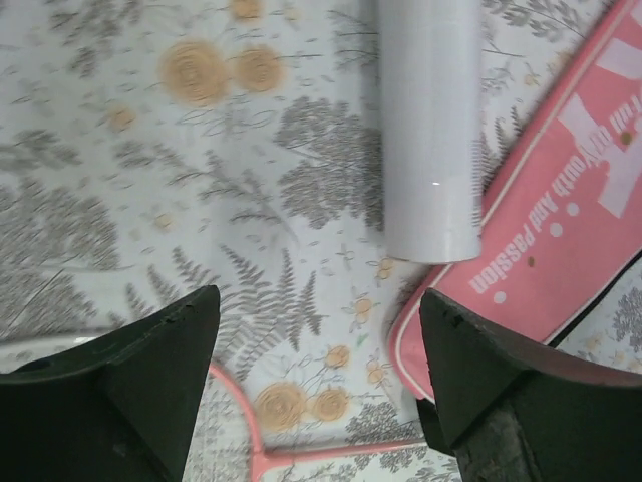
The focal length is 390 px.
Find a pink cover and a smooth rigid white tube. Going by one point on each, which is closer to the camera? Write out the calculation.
Pink cover: at (563, 221), depth ≈ 32.1 cm
Smooth rigid white tube: at (428, 37), depth ≈ 23.1 cm
Compare the depths: 23.1 < 32.1
Closer to the camera: smooth rigid white tube
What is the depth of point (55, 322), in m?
0.24
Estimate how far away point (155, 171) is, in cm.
24.3
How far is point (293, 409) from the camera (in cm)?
29.5
